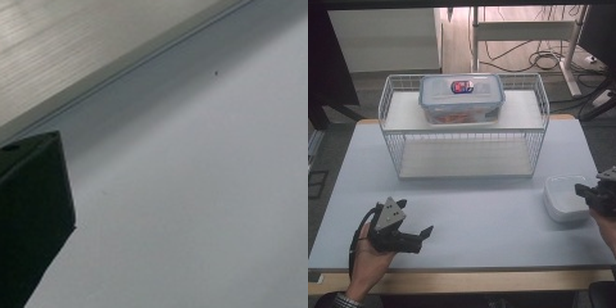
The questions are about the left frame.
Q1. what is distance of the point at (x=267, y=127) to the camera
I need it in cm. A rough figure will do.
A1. ~23 cm

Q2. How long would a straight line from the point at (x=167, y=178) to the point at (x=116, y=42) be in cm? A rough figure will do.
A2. ~11 cm

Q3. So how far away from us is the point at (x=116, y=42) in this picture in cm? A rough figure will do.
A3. ~28 cm

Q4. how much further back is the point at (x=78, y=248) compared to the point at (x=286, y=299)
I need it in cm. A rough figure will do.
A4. ~4 cm

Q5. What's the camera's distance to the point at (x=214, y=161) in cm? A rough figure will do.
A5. ~22 cm

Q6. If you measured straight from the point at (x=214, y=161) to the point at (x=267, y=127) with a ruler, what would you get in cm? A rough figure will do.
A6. ~4 cm

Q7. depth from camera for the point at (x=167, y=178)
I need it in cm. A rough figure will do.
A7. ~22 cm

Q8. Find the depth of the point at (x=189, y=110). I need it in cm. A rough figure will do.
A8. ~25 cm

